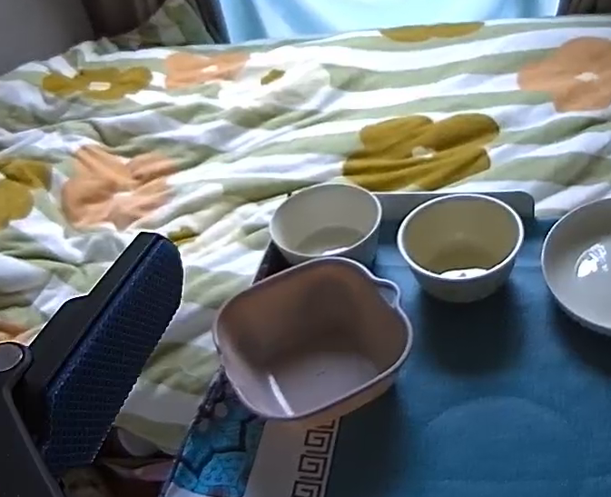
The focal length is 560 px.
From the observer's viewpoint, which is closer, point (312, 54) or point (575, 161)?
point (575, 161)

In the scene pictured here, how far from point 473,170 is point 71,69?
1.12 meters

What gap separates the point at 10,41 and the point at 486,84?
1.28 meters

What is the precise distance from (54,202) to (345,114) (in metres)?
0.63

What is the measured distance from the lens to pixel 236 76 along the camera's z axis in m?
1.31

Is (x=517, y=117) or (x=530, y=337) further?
(x=517, y=117)

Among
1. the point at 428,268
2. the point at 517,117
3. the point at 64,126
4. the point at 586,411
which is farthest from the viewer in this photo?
the point at 64,126

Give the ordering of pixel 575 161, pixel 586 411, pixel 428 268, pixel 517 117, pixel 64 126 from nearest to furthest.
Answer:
pixel 586 411 → pixel 428 268 → pixel 575 161 → pixel 517 117 → pixel 64 126

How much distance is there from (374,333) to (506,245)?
0.15 meters

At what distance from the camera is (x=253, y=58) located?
1.37m

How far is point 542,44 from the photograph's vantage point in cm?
112.9

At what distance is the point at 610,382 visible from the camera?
1.337 feet

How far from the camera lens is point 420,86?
114.4 cm

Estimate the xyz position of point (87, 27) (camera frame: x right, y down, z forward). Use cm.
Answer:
(-74.9, -66.5, 165.7)

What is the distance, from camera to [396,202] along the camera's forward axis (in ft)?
1.97

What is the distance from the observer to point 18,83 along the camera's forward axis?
1240 millimetres

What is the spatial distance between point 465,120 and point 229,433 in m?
0.78

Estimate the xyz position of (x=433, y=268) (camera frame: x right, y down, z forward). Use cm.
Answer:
(12.5, 2.2, 54.8)

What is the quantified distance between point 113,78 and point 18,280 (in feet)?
2.27

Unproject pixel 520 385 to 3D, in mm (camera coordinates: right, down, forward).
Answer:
(169, 122, 435)

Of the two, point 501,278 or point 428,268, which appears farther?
point 428,268

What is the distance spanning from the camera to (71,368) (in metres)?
0.08

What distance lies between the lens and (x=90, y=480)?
3.817ft
